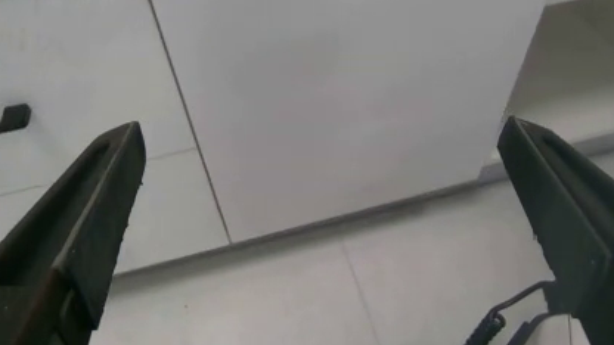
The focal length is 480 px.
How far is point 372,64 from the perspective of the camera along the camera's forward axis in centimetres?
52.1

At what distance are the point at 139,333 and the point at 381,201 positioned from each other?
1.406 feet

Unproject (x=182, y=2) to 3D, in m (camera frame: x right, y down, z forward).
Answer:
(-0.106, -0.144, 0.398)

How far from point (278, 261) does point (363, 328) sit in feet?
0.579

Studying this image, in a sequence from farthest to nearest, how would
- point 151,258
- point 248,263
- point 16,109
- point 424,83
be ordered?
point 248,263 > point 151,258 > point 424,83 > point 16,109

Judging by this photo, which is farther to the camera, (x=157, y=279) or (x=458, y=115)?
(x=157, y=279)

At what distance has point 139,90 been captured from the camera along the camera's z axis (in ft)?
1.494

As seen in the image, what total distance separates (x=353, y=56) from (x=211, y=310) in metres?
0.475

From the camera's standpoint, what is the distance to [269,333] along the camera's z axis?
0.744m

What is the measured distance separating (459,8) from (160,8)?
30.0 centimetres

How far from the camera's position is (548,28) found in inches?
37.93

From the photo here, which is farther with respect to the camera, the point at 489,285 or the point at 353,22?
the point at 489,285

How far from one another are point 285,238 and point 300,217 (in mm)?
144

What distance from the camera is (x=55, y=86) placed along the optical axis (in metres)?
0.424

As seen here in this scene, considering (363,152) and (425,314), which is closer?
(363,152)

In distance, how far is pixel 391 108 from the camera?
0.588m

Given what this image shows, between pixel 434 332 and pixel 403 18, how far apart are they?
485mm

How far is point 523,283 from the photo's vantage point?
0.792 meters

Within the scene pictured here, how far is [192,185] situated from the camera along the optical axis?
1.920 feet

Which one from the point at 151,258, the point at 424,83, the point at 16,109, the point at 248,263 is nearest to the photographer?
the point at 16,109

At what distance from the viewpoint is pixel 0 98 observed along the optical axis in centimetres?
41.8

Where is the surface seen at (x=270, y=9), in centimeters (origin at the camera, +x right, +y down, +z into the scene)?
(-3.4, -14.7, 43.0)

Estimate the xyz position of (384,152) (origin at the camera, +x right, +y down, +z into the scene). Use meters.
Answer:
(0.102, -0.027, 0.654)
